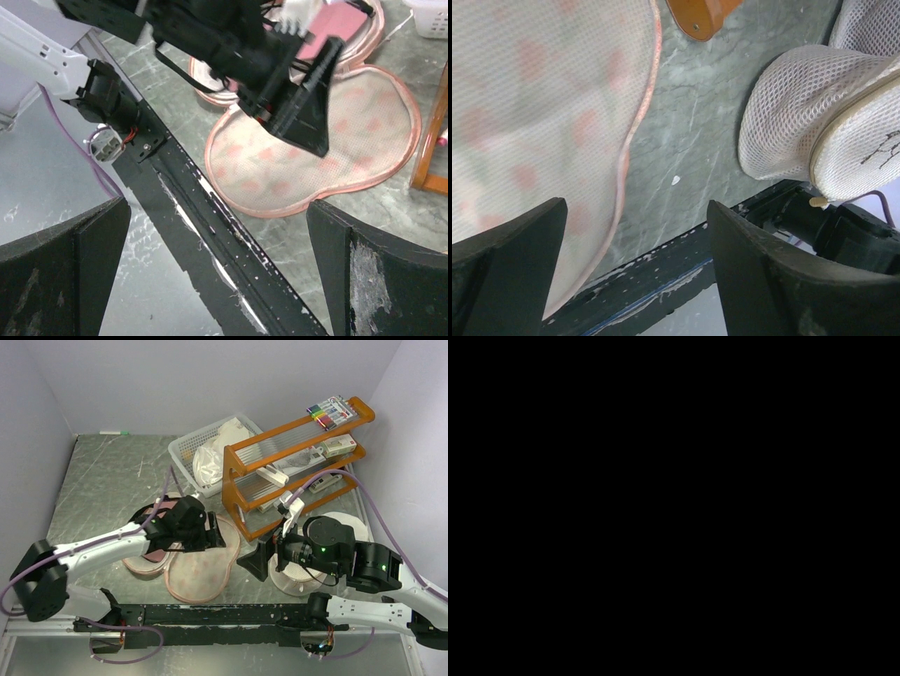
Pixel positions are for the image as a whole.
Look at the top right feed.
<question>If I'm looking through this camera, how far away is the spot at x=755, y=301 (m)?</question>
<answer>0.086m</answer>
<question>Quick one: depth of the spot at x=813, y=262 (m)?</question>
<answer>0.080m</answer>
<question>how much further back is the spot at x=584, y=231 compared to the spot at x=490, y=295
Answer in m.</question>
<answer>0.176m</answer>
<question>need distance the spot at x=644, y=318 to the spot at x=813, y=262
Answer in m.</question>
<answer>0.314m</answer>
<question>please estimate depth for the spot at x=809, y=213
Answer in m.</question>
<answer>0.406m</answer>
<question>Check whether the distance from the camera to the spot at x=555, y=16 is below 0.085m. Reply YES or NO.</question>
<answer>NO</answer>
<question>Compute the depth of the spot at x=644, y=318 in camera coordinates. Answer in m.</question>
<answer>0.346m</answer>
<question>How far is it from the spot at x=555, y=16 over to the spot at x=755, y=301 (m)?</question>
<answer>0.185m</answer>
